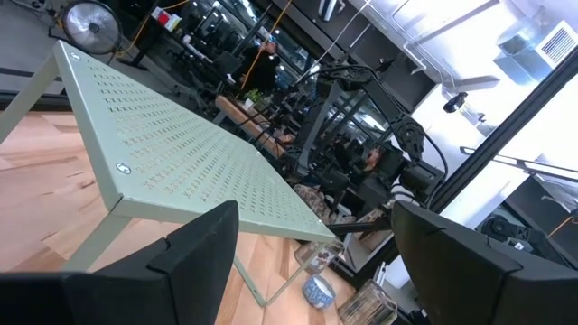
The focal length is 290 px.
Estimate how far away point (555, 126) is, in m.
3.01
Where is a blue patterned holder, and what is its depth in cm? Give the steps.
Position in the image: (318, 290)
Endpoints: (306, 280), (330, 304)
Size in pixels = sqrt((330 - 306)^2 + (304 - 280)^2) = 34 px
Actual size: about 6.7 cm
Depth = focal length * actual size / size in pixels = 290 * 6.7 / 34 = 57.1 cm
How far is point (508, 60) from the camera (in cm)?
275.2
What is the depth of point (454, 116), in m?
3.99
